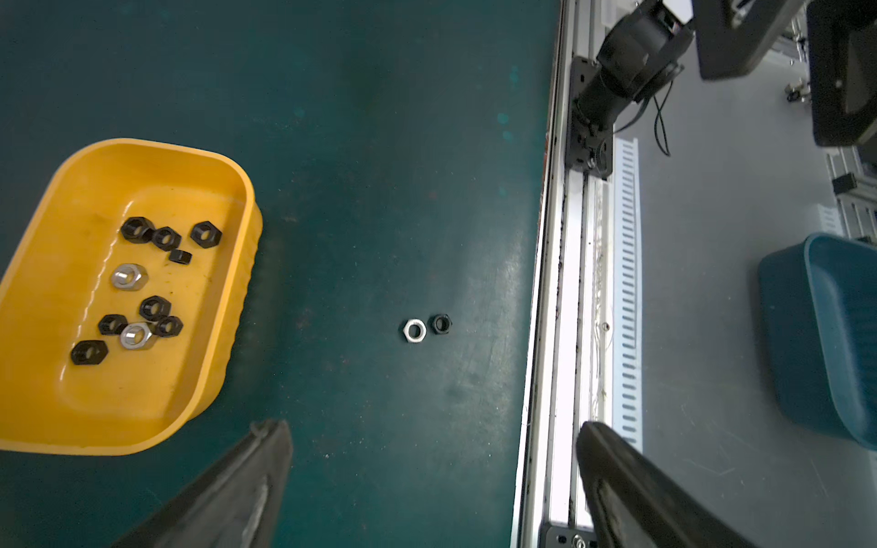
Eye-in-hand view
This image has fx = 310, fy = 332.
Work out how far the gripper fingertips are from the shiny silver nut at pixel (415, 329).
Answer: 0.253 metres in a straight line.
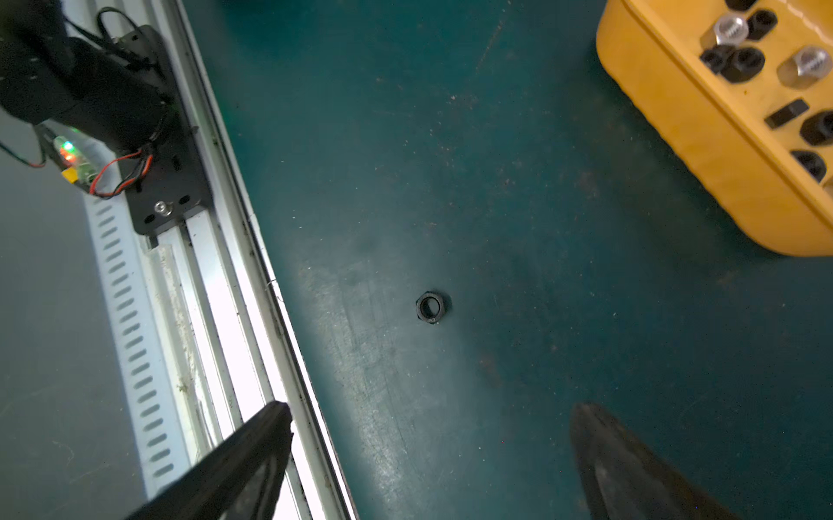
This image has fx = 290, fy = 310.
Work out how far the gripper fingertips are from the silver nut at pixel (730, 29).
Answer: 0.348 metres in a straight line.
